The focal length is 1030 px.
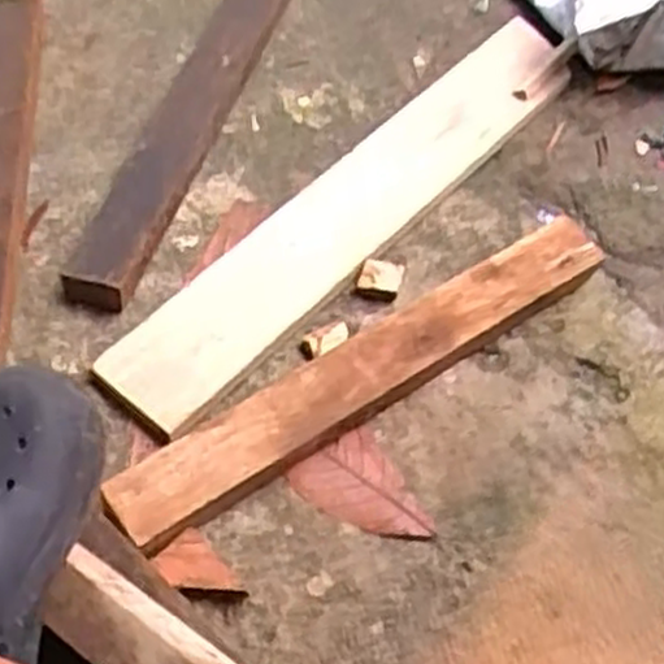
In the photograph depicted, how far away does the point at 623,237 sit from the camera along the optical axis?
1066 mm

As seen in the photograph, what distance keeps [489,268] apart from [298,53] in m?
0.383

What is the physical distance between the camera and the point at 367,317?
948 mm

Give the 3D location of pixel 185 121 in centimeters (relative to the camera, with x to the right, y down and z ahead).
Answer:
(-14.7, -21.0, 103.6)

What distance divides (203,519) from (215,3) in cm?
67.1

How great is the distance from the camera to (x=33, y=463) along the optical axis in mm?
628

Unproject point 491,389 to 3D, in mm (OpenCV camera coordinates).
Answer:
(144, 52, 934)

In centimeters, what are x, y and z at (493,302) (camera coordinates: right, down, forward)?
(14.4, -2.6, 93.1)

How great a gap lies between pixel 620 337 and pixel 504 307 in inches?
4.75

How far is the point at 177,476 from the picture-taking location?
80.5cm

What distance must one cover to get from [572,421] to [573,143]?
1.119ft

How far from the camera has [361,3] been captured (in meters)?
1.229

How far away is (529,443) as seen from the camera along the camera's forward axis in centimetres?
90.9

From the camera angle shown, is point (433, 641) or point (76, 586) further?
point (433, 641)

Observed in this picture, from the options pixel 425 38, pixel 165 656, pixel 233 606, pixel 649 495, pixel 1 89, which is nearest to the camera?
pixel 165 656

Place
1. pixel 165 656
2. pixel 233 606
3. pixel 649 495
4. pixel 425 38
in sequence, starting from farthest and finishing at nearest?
1. pixel 425 38
2. pixel 649 495
3. pixel 233 606
4. pixel 165 656

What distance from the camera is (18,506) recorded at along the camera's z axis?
2.027ft

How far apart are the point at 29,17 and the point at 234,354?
1.542ft

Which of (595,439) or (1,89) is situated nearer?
(595,439)

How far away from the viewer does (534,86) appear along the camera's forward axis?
1137 millimetres

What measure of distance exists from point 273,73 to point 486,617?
0.624 metres

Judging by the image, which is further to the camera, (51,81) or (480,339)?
(51,81)

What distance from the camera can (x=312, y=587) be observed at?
0.807 m
